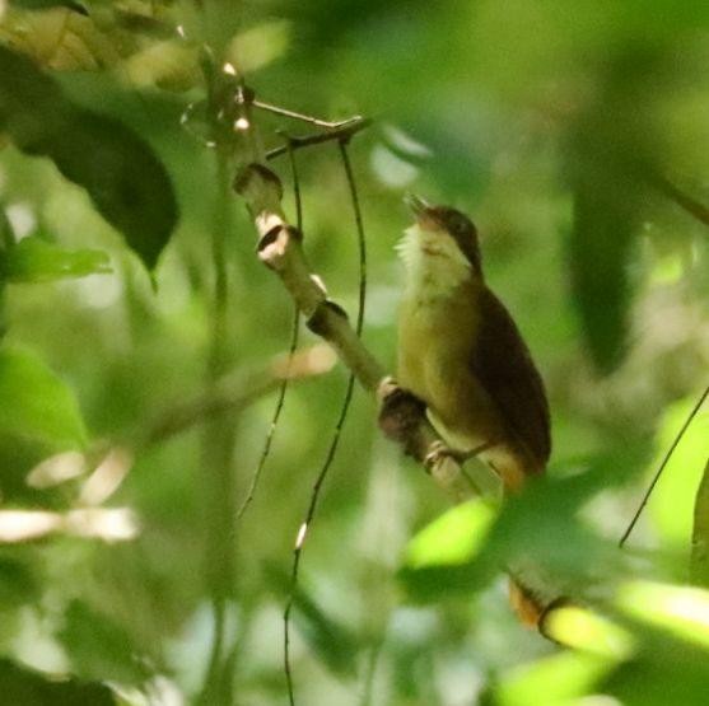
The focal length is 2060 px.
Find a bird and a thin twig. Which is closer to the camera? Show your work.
Bird: pixel (469, 359), depth ≈ 109.3 cm
Thin twig: pixel (288, 364), depth ≈ 84.9 cm
Compare the depths: 84.9 < 109.3
Closer to the camera: thin twig
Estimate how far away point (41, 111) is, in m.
0.71
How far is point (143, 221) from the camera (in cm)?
72.4
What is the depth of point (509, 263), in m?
1.23
